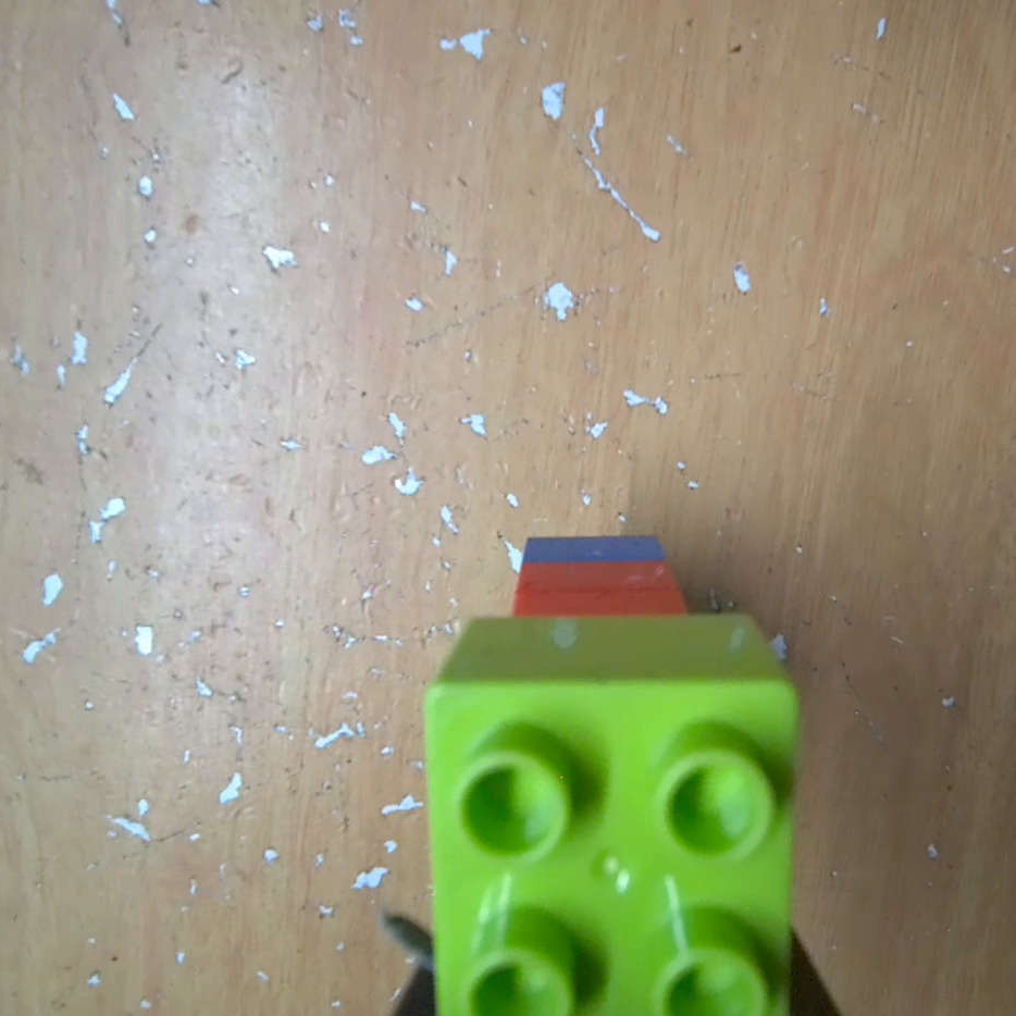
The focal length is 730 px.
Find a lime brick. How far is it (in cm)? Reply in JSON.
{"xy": [608, 732], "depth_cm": 6.2}
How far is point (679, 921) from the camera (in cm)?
6.3
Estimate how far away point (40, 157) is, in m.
0.20
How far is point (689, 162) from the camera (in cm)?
20.4
